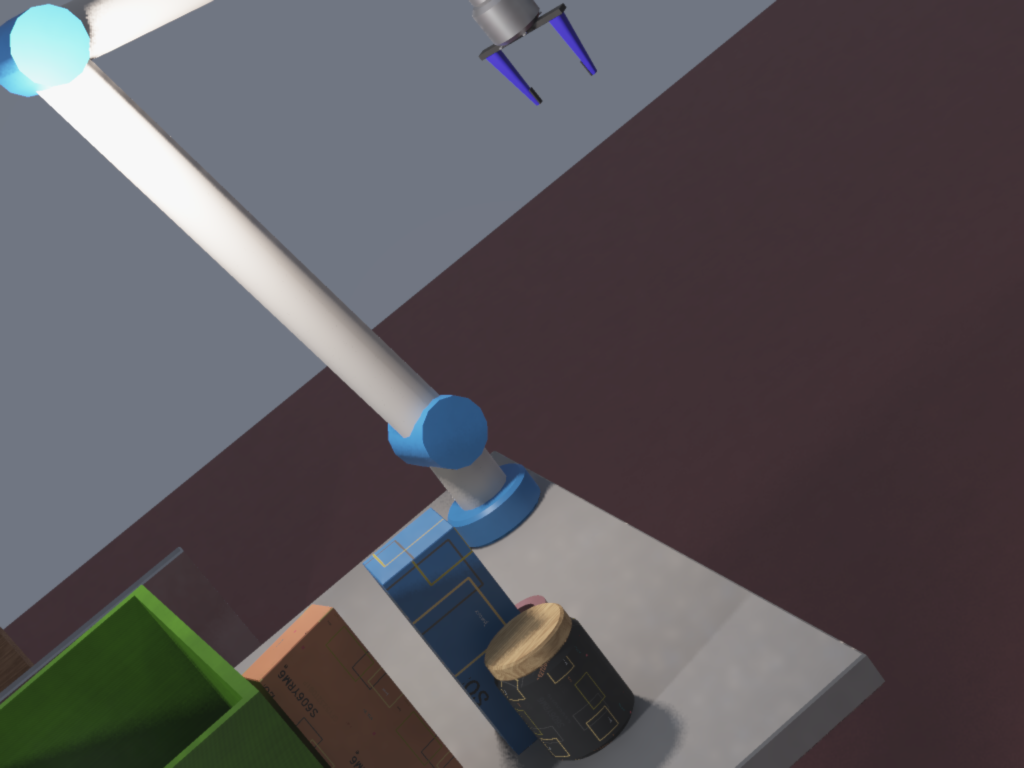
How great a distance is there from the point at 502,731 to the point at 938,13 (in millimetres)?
4221

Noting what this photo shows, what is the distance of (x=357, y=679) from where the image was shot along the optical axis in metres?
1.666

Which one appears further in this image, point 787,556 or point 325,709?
point 787,556

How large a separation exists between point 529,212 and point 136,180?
447.6 cm

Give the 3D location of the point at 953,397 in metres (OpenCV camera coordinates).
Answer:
(0.783, 0.024, 3.728)

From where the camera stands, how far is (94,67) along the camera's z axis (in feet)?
6.169

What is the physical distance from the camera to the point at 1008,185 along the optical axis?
434.4 cm

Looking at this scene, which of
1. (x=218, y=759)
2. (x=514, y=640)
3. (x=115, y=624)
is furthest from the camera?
(x=115, y=624)

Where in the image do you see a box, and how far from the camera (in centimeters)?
(452, 611), 164.4 centimeters

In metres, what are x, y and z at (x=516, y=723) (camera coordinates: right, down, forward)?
(0.004, 0.271, 1.677)

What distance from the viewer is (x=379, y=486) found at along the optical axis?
5.169m

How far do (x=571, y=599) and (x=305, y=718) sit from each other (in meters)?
0.312

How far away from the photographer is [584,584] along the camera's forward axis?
186.6 centimetres

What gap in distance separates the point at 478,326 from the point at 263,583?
1.038m

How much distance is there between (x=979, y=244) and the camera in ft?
13.754

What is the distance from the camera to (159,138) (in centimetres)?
190.3

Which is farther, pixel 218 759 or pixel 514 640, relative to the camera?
pixel 514 640

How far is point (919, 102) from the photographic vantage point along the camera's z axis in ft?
16.647
